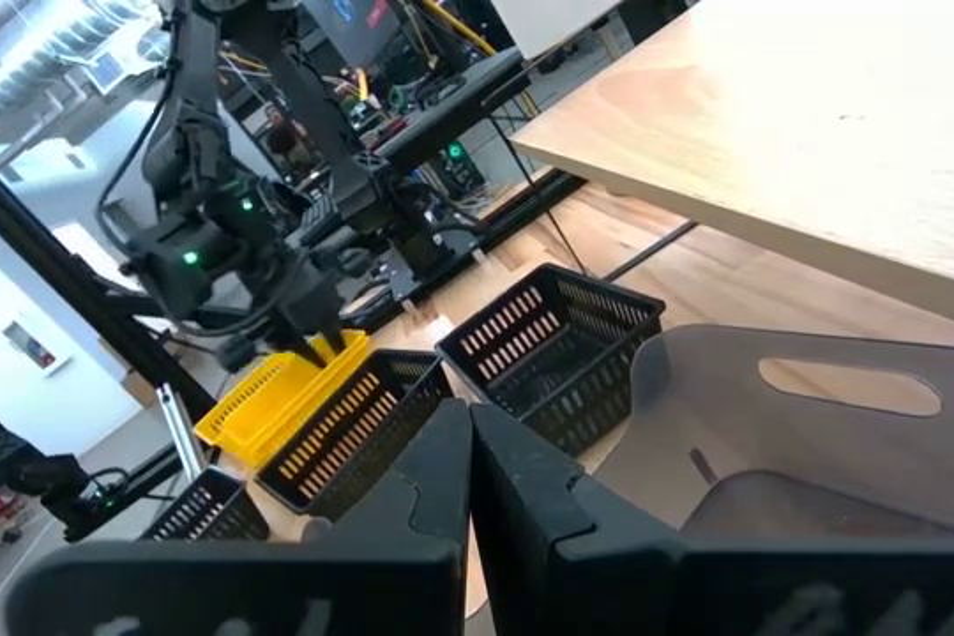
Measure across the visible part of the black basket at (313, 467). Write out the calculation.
Actual size ≈ 17.1 cm
Edge pixels: (289, 507), (431, 356)
Apparent size = √((431 - 289)² + (507 - 356)²) = 207 px
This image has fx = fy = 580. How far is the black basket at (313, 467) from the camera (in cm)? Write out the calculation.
Depth = focal length · actual size / apparent size = 580 · 17.1 / 207 = 47.9 cm
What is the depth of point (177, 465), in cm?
79.1
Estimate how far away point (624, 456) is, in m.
0.255
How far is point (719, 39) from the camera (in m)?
0.300
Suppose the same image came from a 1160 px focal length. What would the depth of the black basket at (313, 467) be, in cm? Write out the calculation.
Depth = focal length · actual size / apparent size = 1160 · 17.1 / 207 = 95.8 cm
